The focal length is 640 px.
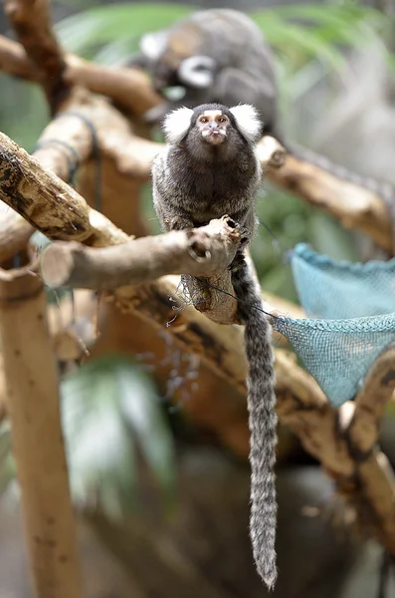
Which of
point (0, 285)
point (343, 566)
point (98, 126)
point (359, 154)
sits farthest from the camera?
point (359, 154)

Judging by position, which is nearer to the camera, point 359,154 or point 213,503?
point 213,503

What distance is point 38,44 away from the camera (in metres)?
2.45

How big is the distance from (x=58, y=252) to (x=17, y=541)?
2.92m

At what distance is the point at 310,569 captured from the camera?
318cm

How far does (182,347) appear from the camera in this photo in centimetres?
182

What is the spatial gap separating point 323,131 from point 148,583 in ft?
9.94

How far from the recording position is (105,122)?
101 inches

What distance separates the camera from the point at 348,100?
4.52 meters

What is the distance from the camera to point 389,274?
2.18 m

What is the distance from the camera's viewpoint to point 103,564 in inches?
123

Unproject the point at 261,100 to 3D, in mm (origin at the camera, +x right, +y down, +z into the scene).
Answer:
(321, -1002, 3217)

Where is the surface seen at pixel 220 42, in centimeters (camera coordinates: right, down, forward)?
(12, -138, 344)

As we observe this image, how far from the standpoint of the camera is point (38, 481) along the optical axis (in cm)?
196

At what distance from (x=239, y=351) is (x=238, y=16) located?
2.43 meters

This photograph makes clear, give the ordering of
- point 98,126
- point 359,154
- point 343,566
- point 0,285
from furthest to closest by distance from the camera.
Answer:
point 359,154 > point 343,566 > point 98,126 > point 0,285

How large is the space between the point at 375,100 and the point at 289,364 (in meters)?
3.16

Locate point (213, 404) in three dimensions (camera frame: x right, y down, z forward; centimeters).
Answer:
(8, 52, 314)

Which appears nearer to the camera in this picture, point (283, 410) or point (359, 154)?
point (283, 410)

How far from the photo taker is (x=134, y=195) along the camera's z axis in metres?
2.84

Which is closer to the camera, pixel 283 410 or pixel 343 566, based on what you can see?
pixel 283 410

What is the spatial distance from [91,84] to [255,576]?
2450mm

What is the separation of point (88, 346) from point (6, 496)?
87 centimetres
